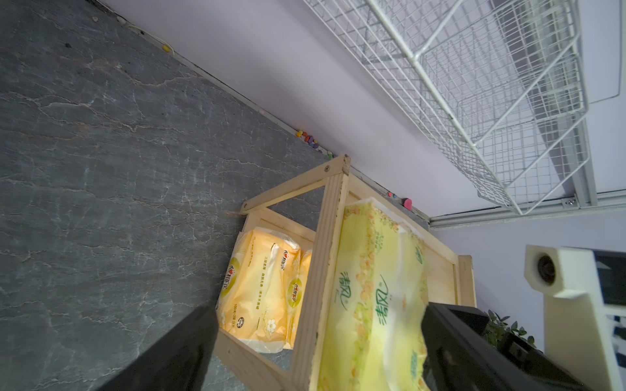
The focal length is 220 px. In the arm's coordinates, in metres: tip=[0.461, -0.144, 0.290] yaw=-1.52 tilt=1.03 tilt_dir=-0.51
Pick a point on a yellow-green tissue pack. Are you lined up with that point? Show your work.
Yellow-green tissue pack: at (375, 346)
Spot straight below the gripper: (180, 290)
Gap right in the picture ≈ 0.072 m
Gap up in the picture ≈ -0.027 m
Picture right, in the arm's axes = (cos(yaw), sin(yaw)) = (cos(-1.52), sin(-1.52)) = (0.051, -0.999)
Picture up, in the arm's axes = (-sin(yaw), cos(yaw)) = (0.999, 0.051)
Move = gap right * picture right + gap up * picture up = 0.072 * (0.051, -0.999) + (-0.027) * (0.999, 0.051) = (-0.023, -0.073) m
Target = tip + move = (0.461, -0.144) + (-0.023, -0.073) = (0.438, -0.217) m
Length of the move = sqrt((-0.023)^2 + (-0.073)^2) = 0.077 m
Lined up (within 0.02 m)? 0.077 >= 0.02, so no
